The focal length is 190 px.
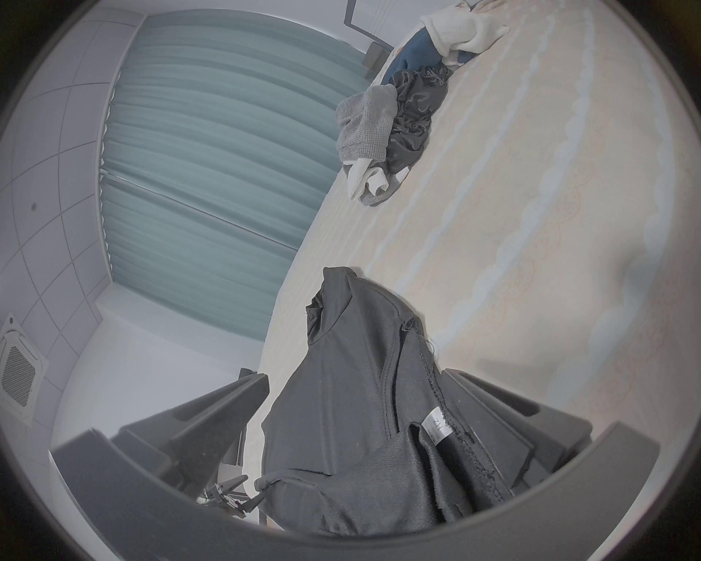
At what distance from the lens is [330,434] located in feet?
0.628

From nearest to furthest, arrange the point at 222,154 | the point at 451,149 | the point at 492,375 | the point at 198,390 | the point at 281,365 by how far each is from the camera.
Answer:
the point at 492,375 → the point at 451,149 → the point at 281,365 → the point at 222,154 → the point at 198,390

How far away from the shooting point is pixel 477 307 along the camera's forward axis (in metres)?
0.111

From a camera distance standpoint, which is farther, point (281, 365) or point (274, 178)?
point (274, 178)

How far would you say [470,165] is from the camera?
150 mm

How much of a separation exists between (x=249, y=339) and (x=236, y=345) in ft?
0.678

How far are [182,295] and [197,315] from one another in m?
0.354

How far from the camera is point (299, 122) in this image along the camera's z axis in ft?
3.734

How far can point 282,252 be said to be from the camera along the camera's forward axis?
5.810 feet

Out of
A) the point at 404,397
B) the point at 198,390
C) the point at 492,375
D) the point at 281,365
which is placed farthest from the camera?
the point at 198,390

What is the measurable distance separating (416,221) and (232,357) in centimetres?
273.0

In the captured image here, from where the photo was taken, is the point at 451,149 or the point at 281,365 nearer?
the point at 451,149

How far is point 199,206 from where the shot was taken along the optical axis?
1.363 meters

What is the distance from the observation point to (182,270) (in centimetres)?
168.0

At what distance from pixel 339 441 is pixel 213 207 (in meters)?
1.923

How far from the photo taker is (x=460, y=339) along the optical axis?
11.4cm

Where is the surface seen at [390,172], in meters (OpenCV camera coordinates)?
(0.063, -0.169, 0.268)

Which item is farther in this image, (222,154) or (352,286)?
(222,154)

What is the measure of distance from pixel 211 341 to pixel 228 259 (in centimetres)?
120.3

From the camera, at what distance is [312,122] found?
114.9 centimetres

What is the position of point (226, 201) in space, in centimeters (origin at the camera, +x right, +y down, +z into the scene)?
(-108.6, -69.1, 140.2)

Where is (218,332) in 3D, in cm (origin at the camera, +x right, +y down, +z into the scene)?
(-177.7, 69.9, 220.0)

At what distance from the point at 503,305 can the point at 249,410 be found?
0.146m
